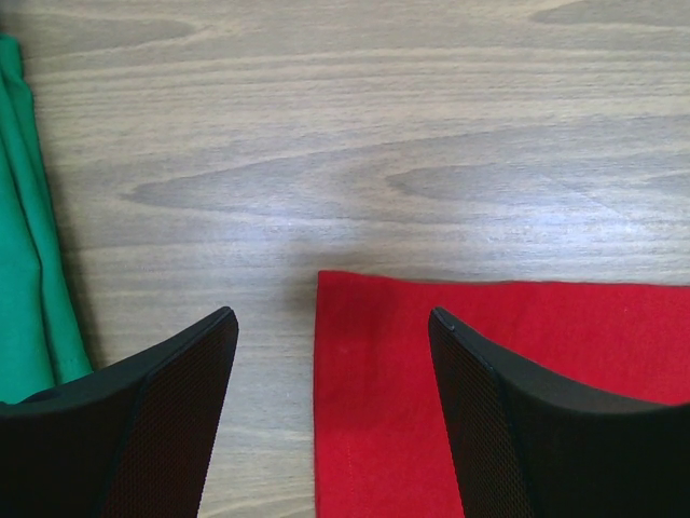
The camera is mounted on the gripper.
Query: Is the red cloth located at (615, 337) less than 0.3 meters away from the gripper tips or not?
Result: yes
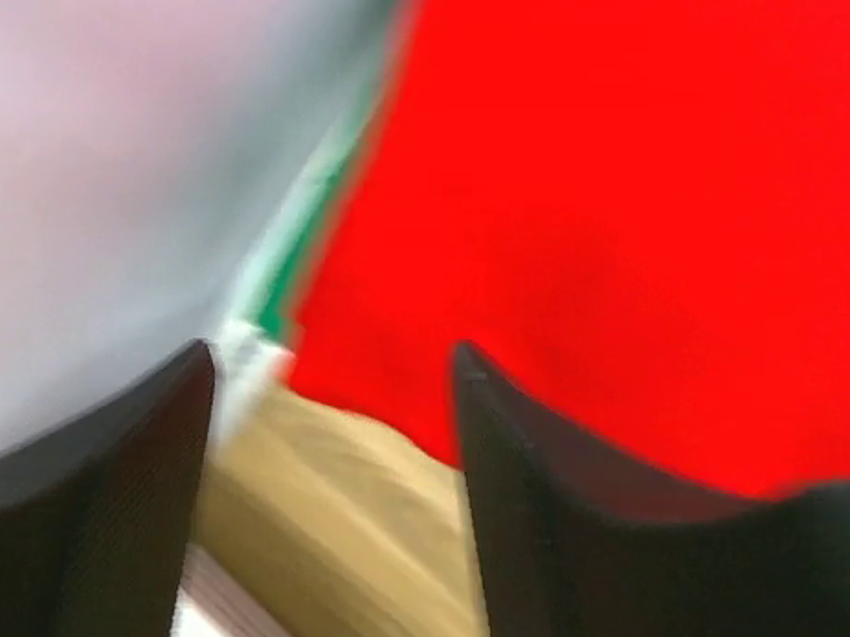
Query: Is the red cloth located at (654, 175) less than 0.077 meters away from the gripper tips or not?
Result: no
